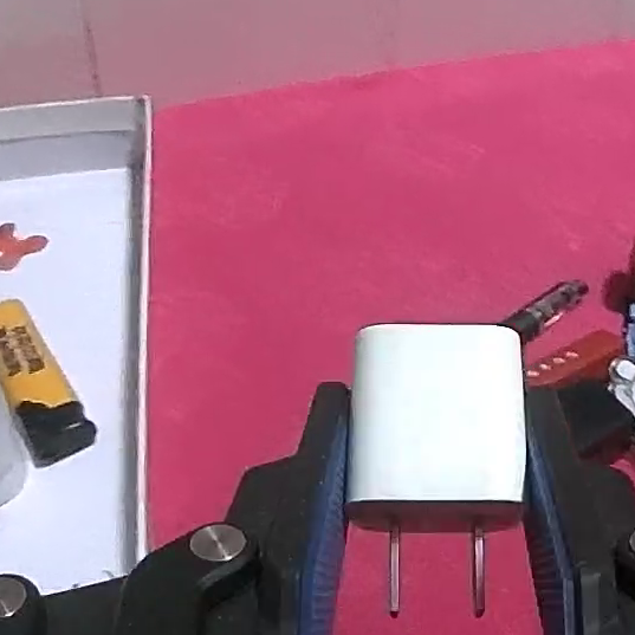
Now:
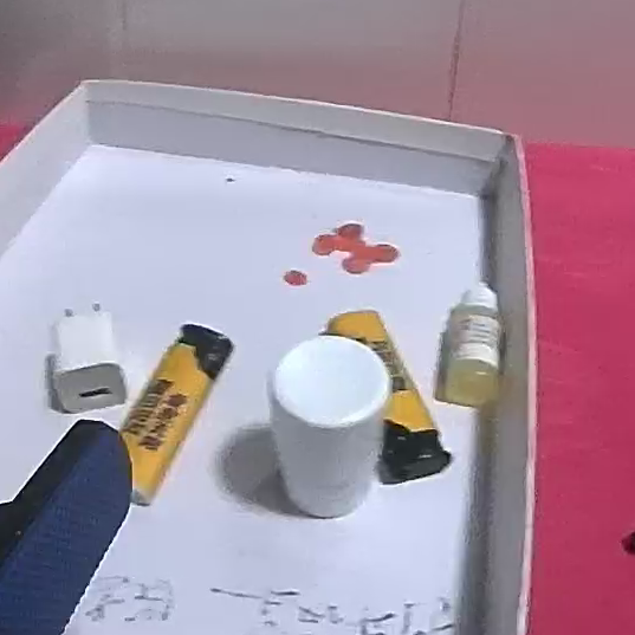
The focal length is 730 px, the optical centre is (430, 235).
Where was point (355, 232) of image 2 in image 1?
[8, 231]
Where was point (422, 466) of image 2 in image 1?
[71, 438]
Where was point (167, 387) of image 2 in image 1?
out of view
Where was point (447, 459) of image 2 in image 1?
[92, 427]
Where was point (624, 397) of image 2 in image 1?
[281, 327]
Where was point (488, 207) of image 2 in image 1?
[135, 174]
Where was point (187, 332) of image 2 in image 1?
out of view
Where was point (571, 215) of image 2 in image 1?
[223, 163]
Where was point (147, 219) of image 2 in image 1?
out of view
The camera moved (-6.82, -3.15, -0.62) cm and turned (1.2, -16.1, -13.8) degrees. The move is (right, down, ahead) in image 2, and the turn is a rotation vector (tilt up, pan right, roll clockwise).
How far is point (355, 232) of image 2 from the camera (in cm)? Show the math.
Match in image 1: (8, 231)
Lens distortion: too large to triangulate
Estimated depth ≈ 36.0 cm
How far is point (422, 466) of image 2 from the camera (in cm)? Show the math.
Match in image 1: (71, 438)
Lens distortion: too large to triangulate
Estimated depth ≈ 25.0 cm
